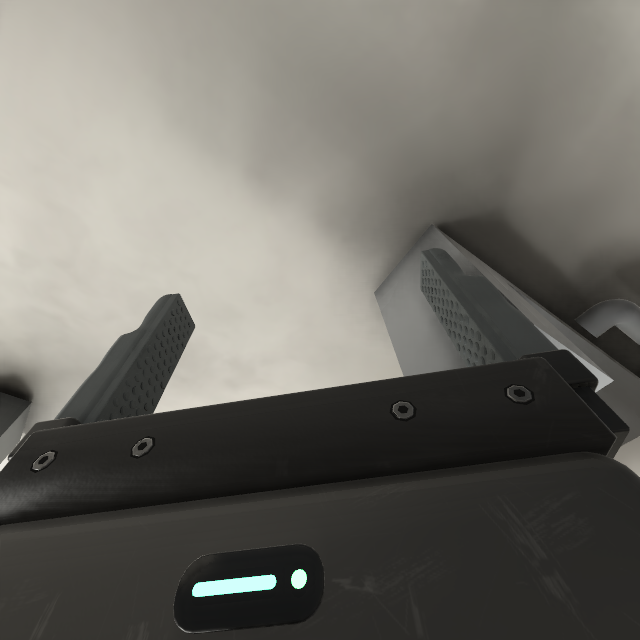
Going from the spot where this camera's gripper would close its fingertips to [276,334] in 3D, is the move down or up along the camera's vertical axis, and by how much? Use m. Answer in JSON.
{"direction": "down", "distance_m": 0.025}

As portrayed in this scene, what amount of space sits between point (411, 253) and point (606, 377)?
4.44 inches

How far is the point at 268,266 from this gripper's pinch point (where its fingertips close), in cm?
6.3

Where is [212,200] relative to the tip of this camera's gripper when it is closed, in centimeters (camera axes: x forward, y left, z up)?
(3.1, 5.2, 5.4)

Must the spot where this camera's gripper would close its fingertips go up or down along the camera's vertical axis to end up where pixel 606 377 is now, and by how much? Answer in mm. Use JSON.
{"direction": "down", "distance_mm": 36}

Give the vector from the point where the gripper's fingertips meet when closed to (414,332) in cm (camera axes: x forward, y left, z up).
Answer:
(1.0, -5.6, -2.0)

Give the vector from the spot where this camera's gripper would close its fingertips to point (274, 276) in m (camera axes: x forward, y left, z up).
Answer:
(0.059, 0.021, 0.015)

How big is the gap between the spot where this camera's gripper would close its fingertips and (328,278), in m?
0.064

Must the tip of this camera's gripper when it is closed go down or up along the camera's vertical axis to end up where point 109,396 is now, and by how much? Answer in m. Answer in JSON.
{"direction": "down", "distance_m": 0.037}

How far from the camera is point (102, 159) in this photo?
0.169 m

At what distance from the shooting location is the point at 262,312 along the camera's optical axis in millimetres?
226

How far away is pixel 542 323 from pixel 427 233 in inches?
3.47

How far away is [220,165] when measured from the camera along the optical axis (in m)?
0.173

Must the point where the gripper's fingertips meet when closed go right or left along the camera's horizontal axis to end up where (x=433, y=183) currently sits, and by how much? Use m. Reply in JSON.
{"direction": "right", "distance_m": 0.073}

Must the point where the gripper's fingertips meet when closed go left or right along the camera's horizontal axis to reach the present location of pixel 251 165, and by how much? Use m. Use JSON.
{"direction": "left", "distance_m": 0.028}

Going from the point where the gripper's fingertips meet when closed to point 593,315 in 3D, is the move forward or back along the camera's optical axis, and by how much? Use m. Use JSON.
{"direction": "forward", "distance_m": 0.049}

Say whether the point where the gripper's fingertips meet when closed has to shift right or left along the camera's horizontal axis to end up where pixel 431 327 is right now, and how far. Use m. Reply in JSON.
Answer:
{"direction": "right", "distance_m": 0.061}

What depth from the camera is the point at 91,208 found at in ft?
0.600

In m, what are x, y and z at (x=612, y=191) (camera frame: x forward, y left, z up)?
(0.188, -0.171, 0.075)

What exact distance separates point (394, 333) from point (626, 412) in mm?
240
